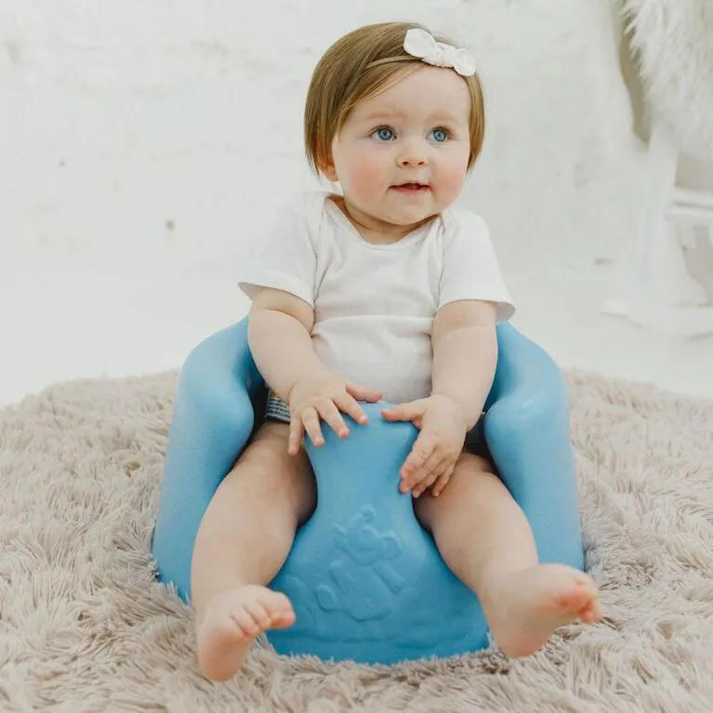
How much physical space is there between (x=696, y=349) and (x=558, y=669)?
4.33 feet

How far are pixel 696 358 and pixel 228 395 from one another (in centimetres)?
131

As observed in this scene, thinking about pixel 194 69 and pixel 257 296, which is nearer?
pixel 257 296

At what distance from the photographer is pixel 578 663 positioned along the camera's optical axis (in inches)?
35.5

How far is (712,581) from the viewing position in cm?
105

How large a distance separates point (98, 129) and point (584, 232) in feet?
3.76

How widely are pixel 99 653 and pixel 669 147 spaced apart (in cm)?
160

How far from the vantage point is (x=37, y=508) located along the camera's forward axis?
120cm

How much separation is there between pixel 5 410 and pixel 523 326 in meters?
1.12

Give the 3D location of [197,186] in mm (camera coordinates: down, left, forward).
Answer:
(-393, 367, 2275)

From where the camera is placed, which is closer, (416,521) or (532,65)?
(416,521)

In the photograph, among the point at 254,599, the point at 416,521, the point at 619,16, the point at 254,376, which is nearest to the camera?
the point at 254,599

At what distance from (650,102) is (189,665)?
5.09 ft

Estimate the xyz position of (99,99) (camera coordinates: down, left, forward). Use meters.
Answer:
(-0.58, 0.58, 2.22)

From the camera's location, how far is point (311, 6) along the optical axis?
7.32 ft

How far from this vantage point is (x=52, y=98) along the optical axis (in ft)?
7.22

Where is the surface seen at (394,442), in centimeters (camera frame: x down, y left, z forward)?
(8, -4, 94)

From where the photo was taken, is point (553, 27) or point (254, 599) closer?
point (254, 599)

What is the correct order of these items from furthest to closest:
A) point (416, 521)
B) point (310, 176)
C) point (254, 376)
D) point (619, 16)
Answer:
point (310, 176), point (619, 16), point (254, 376), point (416, 521)

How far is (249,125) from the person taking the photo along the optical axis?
7.46 feet

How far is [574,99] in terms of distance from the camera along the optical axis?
7.36 ft

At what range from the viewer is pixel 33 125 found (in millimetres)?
2207

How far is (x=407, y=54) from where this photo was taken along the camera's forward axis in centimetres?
106
